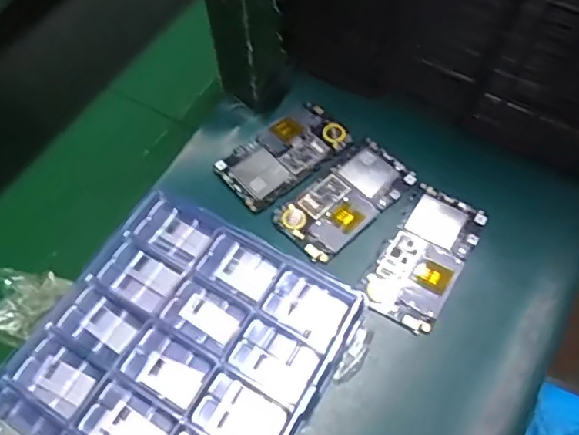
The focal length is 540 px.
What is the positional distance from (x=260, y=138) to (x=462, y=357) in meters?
0.263

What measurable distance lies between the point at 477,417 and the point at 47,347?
12.70 inches

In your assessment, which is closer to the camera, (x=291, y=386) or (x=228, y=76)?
(x=291, y=386)

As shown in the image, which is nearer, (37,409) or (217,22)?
(37,409)

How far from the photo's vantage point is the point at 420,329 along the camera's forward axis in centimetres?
42.4

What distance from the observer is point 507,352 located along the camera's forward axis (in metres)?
0.411

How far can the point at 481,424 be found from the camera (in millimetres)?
391

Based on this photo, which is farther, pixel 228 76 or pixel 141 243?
pixel 228 76

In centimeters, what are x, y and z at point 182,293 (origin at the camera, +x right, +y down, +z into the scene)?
(-8.5, 6.0, 42.1)

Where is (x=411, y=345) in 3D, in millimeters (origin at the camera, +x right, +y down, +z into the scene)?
(94, 99, 418)

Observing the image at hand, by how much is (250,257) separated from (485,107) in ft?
0.801

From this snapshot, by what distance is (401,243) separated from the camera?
46.0 centimetres

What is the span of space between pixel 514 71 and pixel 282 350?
0.284 meters

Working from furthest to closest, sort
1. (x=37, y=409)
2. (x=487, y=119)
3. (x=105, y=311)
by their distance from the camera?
1. (x=487, y=119)
2. (x=105, y=311)
3. (x=37, y=409)

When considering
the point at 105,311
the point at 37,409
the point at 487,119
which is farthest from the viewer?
the point at 487,119

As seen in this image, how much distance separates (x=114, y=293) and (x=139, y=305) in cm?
2.4

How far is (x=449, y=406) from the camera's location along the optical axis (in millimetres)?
398

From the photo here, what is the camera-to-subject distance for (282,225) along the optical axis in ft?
1.553

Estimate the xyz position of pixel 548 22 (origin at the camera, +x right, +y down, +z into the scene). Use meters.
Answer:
(0.181, -0.136, 0.383)

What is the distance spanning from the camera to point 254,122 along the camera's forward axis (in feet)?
1.709

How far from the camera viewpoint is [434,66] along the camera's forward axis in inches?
19.04

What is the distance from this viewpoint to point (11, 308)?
0.430 metres

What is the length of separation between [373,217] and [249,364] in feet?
0.554
